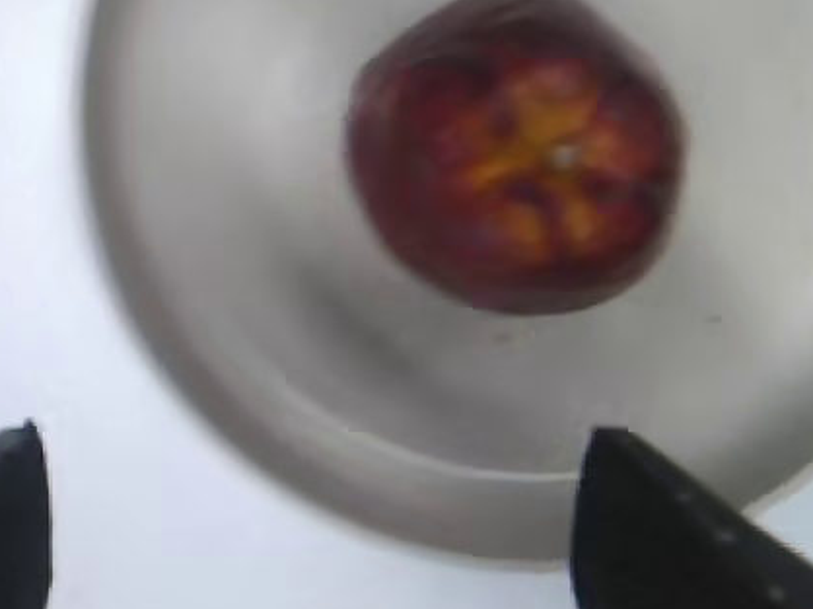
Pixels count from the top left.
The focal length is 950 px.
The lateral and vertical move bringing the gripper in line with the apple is 52 mm right and 16 mm up.
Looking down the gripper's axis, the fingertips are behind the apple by 125 mm.
